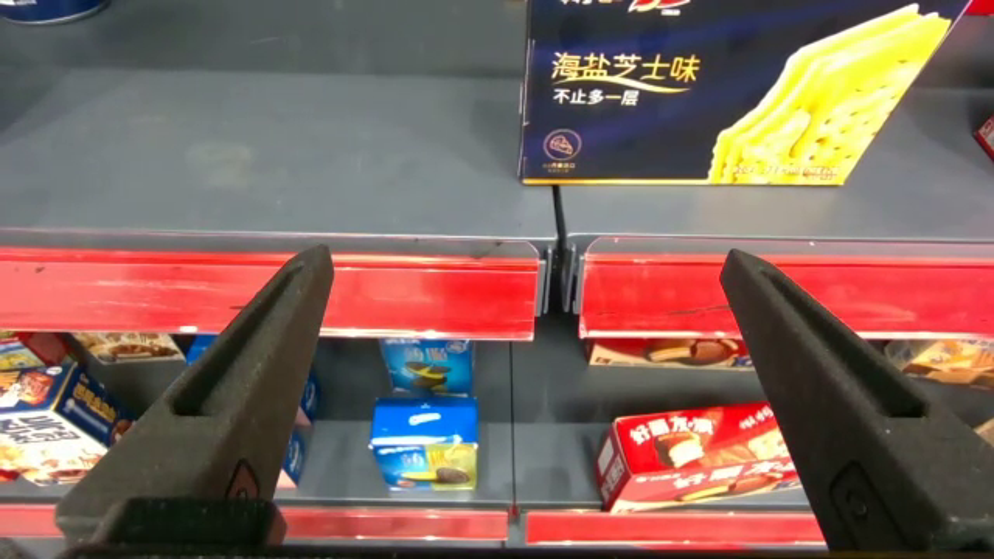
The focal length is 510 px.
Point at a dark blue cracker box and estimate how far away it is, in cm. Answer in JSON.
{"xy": [423, 437], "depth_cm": 45.2}
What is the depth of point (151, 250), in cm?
22.4
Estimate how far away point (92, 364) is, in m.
0.603
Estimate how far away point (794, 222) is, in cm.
23.3
